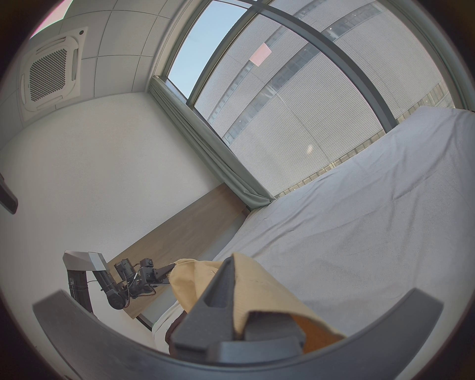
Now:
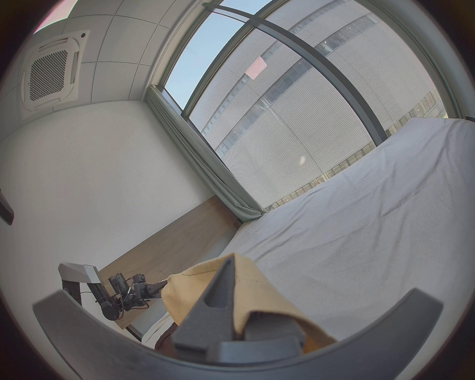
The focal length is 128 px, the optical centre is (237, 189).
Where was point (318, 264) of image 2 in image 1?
[331, 247]
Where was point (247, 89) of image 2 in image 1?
[252, 76]
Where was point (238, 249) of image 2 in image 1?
[247, 237]
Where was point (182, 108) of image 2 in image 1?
[186, 97]
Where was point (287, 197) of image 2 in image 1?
[294, 186]
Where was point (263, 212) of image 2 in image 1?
[271, 199]
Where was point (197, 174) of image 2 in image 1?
[204, 162]
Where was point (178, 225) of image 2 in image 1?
[187, 213]
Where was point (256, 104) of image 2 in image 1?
[262, 92]
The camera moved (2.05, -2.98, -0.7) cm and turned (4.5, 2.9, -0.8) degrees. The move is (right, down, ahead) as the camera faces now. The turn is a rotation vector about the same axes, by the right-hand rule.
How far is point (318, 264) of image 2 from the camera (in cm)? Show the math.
Match in image 1: (331, 247)
Lens distortion: too large to triangulate
Estimated depth: about 35.0 cm
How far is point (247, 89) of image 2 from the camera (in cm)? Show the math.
Match in image 1: (252, 76)
Lens distortion: too large to triangulate
Estimated depth: about 109.8 cm
